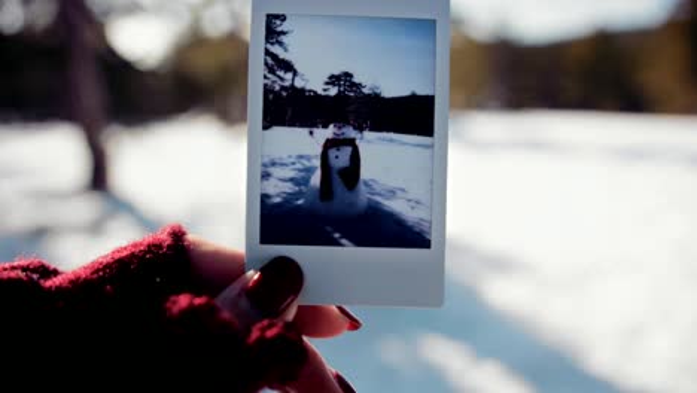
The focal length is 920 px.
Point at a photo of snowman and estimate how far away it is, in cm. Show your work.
Position in the image: (349, 131)
Edge pixels: (346, 244), (349, 18)
Span in the image = √((349 - 346)² + (244 - 18)²) = 226 px
Physical span ≈ 6.1 cm
Depth = focal length × physical span / span in the image = 920 × 6.1 / 226 = 24.8 cm
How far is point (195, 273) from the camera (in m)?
0.250
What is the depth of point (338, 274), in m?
0.245
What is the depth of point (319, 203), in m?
0.248
